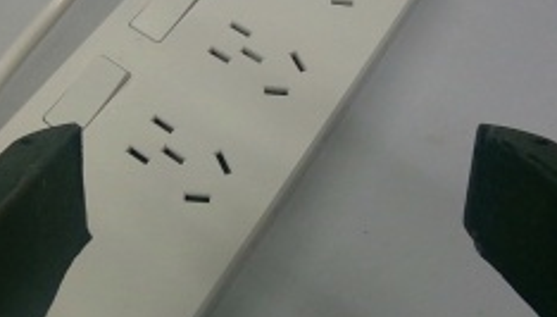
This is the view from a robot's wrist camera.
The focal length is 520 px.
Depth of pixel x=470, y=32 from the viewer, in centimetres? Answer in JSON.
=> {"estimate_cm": 21.5}
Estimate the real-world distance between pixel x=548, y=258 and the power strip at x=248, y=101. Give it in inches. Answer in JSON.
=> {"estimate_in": 4.2}
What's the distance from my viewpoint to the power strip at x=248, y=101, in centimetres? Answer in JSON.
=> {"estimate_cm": 16.9}
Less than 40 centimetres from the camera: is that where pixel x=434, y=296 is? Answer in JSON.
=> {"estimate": true}
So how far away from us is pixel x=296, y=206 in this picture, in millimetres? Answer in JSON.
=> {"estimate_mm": 184}
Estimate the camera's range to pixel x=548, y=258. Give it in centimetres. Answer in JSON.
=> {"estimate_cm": 8.1}
